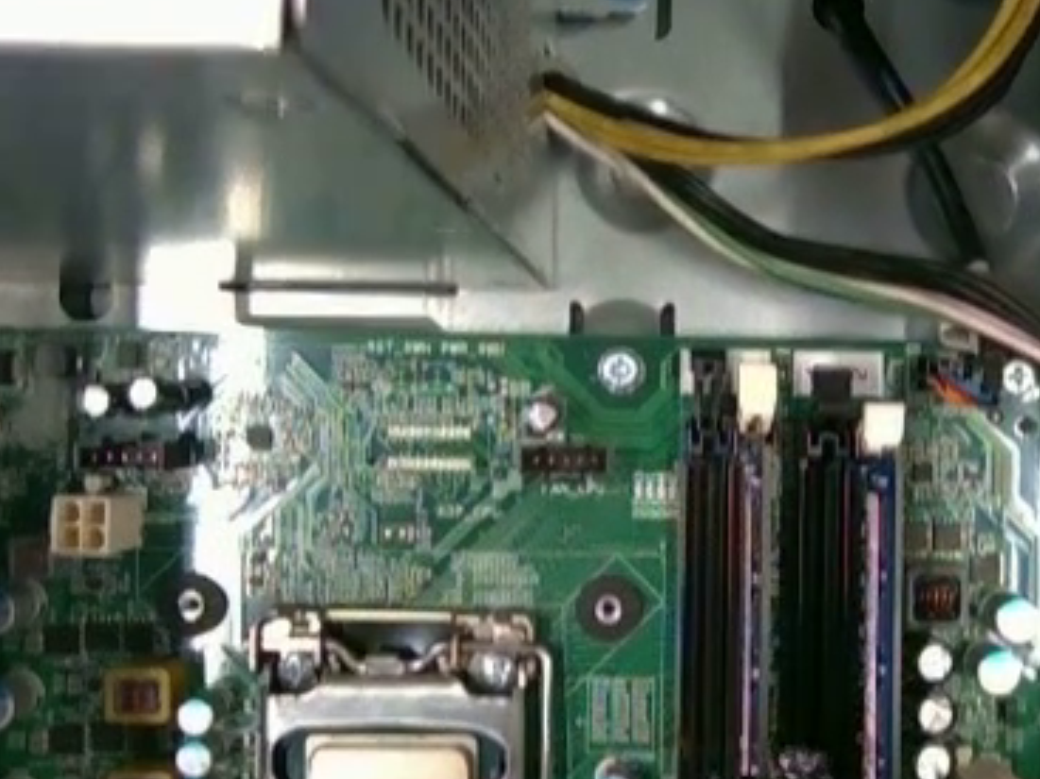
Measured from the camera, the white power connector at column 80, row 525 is 19 centimetres away.
